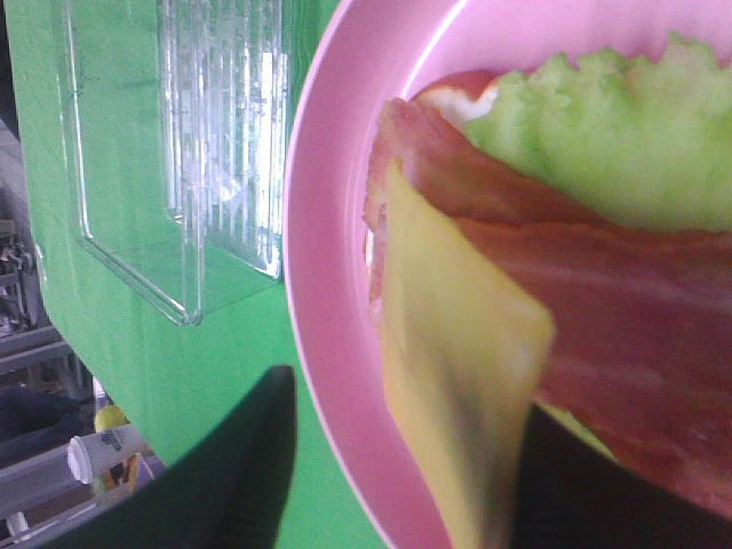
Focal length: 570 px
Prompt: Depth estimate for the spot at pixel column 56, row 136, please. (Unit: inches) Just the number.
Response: 18.2

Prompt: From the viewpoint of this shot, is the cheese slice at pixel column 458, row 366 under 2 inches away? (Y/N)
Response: N

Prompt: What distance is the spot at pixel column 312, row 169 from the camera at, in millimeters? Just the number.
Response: 186

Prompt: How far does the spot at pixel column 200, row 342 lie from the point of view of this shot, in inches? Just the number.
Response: 13.2

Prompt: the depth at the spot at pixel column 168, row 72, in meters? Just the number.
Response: 0.298

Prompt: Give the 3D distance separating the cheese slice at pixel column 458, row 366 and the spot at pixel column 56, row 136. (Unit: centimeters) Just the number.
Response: 46.3

